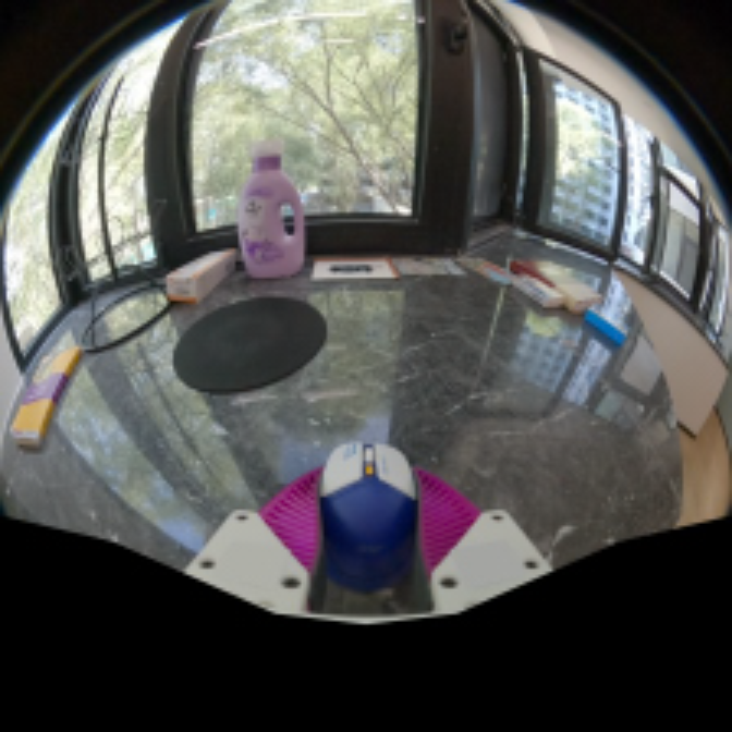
**Question:** Estimate the distance that separates the dark round mat at [249, 344] and the pink bottle at [272, 217]. (Unit: centimetres)
**Answer:** about 25.6 cm

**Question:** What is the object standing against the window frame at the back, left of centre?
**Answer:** A light purple plastic bottle with a handle

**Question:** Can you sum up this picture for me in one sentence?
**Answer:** A fisheye view from a gripper holding a blue and white object over a dark, glossy stone surface, with a purple bottle, a round black mat and several boxes set out in front of large windows.

**Question:** Which is at a greater distance from the camera, the table at [426, 377] or the pink bottle at [272, 217]?
**Answer:** the pink bottle

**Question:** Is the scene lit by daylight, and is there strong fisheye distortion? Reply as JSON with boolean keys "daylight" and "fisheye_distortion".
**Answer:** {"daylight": true, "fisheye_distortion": true}

**Question:** For the dark round mat at [249, 344] and the mouse at [367, 517], how much farther from the camera is the first, in centimetres?
**Answer:** about 23.0 cm

